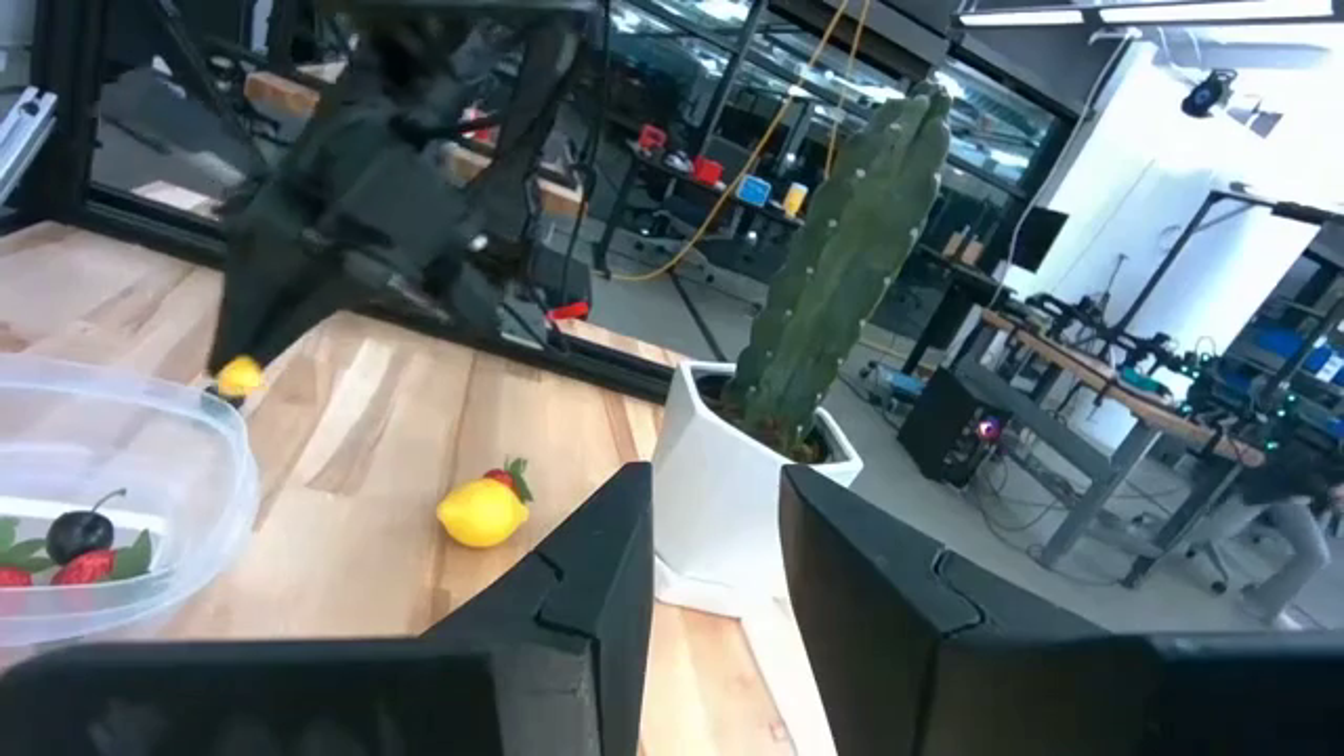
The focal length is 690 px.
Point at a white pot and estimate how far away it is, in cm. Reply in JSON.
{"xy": [717, 469], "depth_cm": 43.8}
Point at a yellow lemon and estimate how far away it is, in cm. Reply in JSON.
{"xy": [484, 513], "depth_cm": 42.9}
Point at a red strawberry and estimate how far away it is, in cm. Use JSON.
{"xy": [87, 570], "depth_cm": 28.9}
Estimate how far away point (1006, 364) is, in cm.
363.3
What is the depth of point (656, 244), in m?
4.657
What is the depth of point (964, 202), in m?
4.778
